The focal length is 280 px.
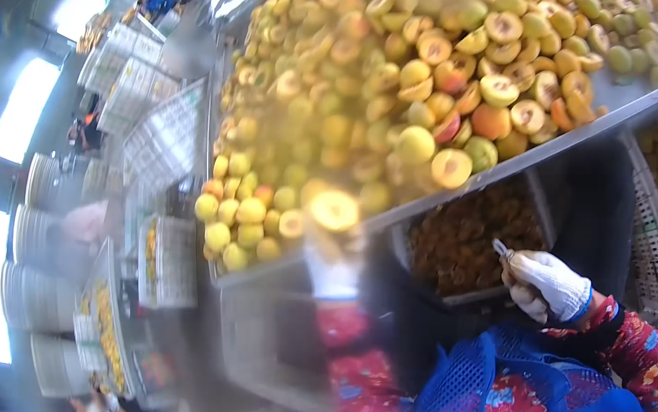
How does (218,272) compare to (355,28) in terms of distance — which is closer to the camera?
(355,28)

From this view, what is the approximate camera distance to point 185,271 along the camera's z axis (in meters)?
1.472

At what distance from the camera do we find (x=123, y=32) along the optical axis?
151.2 centimetres

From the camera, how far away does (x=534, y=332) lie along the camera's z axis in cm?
30.1

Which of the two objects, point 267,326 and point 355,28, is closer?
point 355,28

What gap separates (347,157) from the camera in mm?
575

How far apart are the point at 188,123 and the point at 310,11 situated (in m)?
0.668

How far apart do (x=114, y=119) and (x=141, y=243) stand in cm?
112.2

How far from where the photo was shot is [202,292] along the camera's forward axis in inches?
58.36

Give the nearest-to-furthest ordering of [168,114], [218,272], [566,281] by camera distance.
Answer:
[566,281] < [218,272] < [168,114]

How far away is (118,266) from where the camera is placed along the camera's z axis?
1661 mm

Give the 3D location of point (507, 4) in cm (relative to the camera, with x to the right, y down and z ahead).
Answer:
(30.6, -36.5, 33.4)

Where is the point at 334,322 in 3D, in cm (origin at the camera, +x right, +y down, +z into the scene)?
(0.5, 16.4, 37.6)

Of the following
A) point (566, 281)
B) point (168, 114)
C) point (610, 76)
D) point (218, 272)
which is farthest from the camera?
point (168, 114)

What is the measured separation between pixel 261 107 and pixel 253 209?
0.301m

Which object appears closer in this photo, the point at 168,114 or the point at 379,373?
the point at 379,373

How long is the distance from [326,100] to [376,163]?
0.598 ft

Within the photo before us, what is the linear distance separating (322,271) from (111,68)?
2545 millimetres

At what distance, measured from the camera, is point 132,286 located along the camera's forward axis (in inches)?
65.18

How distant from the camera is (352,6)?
484 mm

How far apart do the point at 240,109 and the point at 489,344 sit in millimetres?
860

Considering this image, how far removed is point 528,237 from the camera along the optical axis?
509mm

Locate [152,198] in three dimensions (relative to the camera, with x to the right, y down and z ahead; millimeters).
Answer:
(-1282, -50, 1757)
